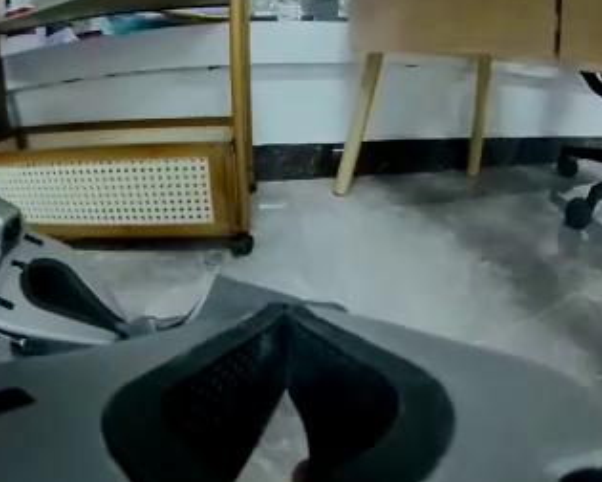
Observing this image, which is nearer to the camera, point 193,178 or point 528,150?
point 193,178

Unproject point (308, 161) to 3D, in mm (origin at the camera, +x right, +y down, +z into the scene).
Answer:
(20, -191, 684)

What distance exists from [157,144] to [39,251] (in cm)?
22.8

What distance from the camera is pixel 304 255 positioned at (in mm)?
466

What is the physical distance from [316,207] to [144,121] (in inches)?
17.27

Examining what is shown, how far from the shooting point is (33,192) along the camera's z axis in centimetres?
35.2

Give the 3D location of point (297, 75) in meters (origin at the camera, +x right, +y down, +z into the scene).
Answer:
(-0.006, -0.361, 0.567)

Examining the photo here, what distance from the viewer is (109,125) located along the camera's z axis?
559 millimetres

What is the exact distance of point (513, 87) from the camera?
648 millimetres

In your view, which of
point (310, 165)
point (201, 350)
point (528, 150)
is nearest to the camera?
point (201, 350)

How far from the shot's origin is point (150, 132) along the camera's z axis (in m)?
0.58

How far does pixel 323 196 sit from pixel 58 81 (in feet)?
2.25

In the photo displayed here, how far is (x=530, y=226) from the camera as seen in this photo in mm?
518

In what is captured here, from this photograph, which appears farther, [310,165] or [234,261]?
[310,165]

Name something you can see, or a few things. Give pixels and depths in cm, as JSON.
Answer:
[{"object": "cane panel", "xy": [113, 190], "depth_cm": 36.9}]

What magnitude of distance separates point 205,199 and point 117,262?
0.18m

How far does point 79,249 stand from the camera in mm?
436

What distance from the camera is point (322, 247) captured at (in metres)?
0.48
